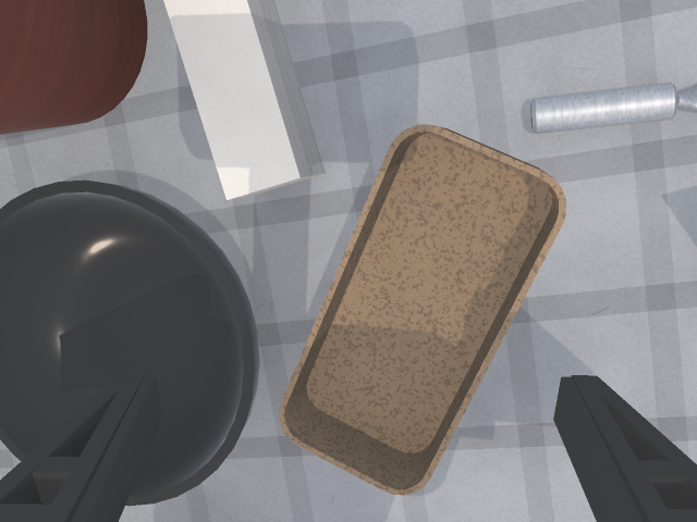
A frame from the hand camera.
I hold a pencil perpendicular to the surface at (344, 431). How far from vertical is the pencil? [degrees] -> ~90 degrees.
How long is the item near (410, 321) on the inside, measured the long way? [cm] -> ~8.6 centimeters.
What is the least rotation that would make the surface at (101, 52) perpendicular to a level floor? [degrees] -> ~6 degrees.
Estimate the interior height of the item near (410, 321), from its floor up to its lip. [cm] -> ~1.9 centimeters.
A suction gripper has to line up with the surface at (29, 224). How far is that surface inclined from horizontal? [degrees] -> ~67 degrees.
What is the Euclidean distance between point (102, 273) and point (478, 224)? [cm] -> ~11.2 centimeters.
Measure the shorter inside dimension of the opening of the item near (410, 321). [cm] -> ~3.9 centimeters.
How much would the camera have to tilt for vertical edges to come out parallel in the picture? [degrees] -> ~73 degrees.
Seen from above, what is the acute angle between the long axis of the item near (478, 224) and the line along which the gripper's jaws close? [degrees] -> ~67 degrees.
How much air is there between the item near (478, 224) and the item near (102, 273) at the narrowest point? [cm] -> ~0.7 centimeters.
